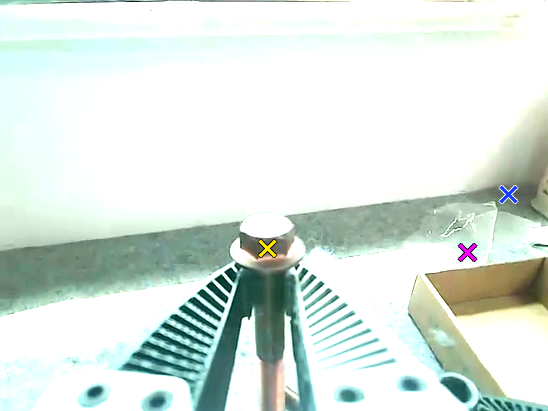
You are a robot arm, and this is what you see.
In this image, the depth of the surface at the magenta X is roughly 46.6 cm.
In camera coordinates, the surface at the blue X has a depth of 60.5 cm.
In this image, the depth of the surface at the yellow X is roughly 10.5 cm.
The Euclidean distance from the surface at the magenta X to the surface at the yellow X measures 43.4 cm.
